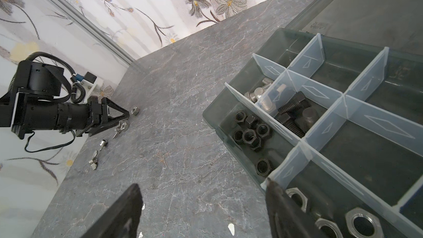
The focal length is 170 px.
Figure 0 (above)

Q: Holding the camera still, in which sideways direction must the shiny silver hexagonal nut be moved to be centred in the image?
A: Left
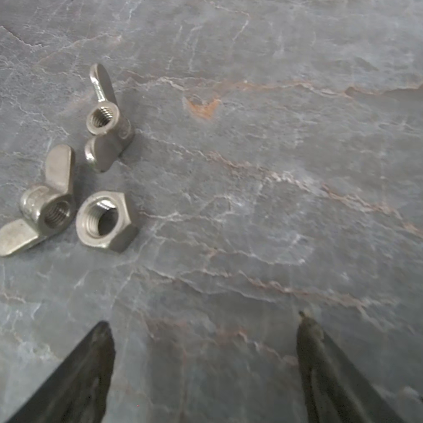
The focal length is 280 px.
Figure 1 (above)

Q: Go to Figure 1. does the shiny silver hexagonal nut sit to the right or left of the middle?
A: Left
